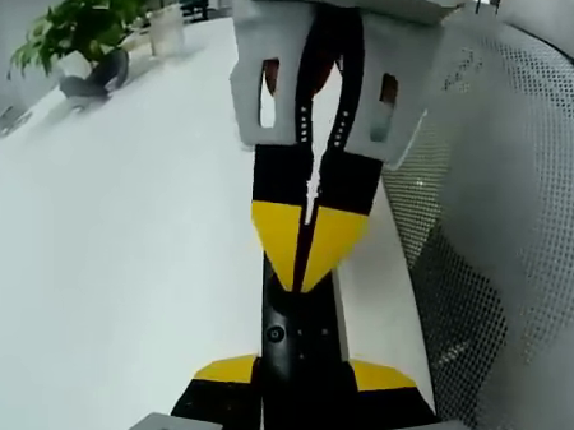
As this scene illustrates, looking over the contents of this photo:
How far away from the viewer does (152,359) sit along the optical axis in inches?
5.06

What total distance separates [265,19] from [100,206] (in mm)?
224

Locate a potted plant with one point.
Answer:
(96,24)

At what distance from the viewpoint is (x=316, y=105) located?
0.303m

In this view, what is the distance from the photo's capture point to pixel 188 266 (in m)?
0.171

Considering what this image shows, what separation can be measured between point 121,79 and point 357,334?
2.009ft

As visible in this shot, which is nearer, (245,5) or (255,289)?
(245,5)

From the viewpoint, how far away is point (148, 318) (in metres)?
0.146

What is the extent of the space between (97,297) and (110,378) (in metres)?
0.061

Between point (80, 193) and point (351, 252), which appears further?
point (80, 193)

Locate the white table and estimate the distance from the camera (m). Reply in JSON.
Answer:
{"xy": [77, 267], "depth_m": 0.170}

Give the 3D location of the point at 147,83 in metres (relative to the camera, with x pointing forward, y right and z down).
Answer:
(0.440, -0.282, -0.261)

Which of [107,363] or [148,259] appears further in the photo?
[148,259]

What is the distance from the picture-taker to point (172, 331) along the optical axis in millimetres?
141

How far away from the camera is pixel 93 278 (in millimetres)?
164

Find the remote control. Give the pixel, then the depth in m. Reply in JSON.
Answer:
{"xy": [300, 337], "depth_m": 0.121}

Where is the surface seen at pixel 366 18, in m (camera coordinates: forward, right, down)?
(0.081, 0.029, -0.077)

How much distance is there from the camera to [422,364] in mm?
117

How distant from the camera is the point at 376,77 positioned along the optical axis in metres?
0.093

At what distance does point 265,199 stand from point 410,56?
0.088 metres
